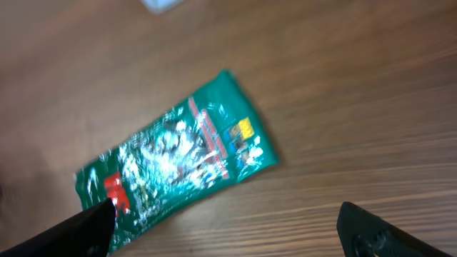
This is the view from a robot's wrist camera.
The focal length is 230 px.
<question>How far left/right must the TCP travel to sit in line with the green pouch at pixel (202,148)? No need to be exact.</question>
<answer>1 inch left.</answer>
<question>Say whether the yellow label is less than 15 inches from the pincer tips.</question>
<answer>Yep.</answer>
